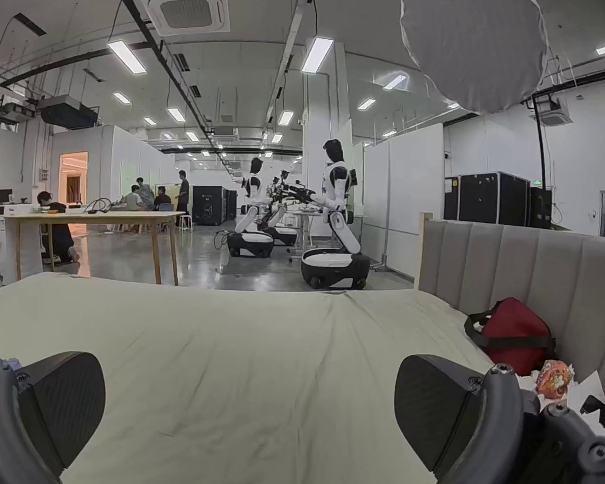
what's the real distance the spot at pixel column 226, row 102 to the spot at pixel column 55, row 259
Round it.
7.7 m

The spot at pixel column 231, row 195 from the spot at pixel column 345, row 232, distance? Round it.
6.3 m

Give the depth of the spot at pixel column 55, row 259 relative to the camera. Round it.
2.4 m

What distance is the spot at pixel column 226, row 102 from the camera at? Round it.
8.0 m

